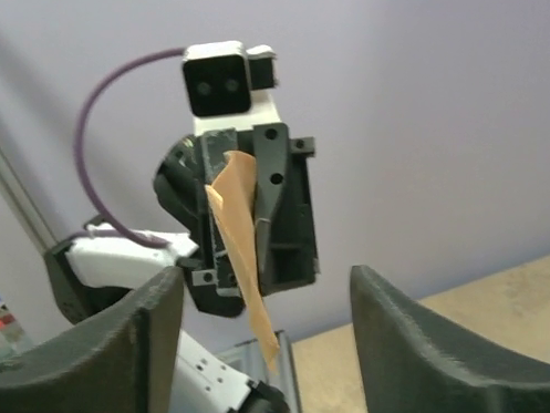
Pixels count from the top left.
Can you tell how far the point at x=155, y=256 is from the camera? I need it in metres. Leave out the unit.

0.477

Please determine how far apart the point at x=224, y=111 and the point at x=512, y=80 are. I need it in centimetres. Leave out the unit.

61.7

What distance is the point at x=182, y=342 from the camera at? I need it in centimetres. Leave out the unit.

59.7

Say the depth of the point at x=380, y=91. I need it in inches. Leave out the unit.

29.7

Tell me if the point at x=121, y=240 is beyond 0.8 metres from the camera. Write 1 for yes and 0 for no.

0

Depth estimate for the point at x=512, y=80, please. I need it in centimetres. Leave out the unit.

76.2

